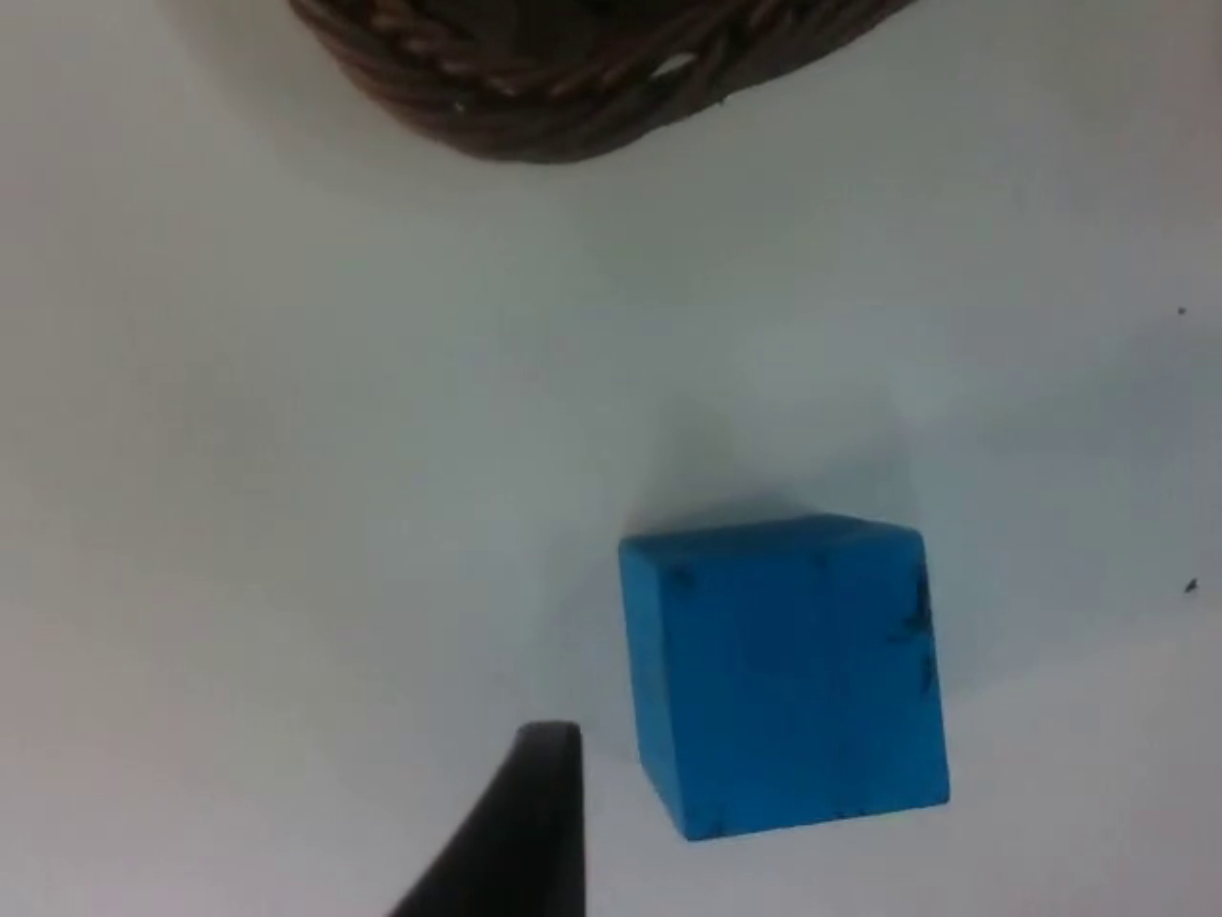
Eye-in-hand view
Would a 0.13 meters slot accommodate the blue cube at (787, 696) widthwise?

Yes

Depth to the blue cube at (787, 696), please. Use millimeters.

207

